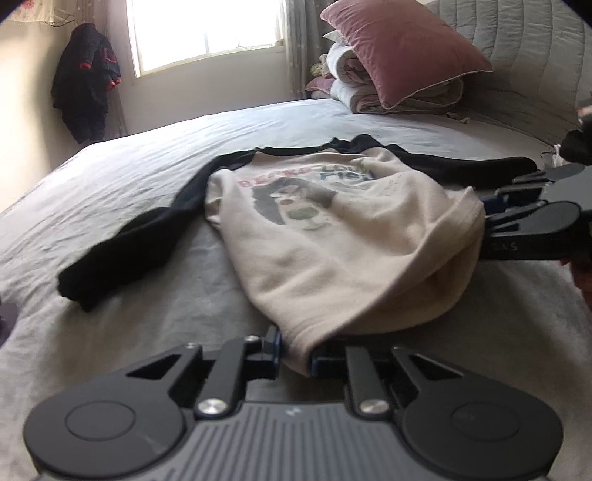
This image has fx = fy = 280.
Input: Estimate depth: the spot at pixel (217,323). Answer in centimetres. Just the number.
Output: 17.5
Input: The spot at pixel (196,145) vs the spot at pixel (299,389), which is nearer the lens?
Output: spot at pixel (299,389)
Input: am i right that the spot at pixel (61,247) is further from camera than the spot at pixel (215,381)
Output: Yes.
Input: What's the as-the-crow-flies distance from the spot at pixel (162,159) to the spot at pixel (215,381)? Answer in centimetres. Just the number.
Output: 64.9
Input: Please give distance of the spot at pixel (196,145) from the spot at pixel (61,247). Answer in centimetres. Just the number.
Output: 45.0
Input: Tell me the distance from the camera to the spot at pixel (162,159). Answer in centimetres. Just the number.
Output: 58.0
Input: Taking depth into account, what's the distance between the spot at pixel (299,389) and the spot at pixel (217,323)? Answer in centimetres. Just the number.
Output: 7.2
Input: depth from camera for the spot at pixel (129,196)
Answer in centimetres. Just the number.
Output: 40.4
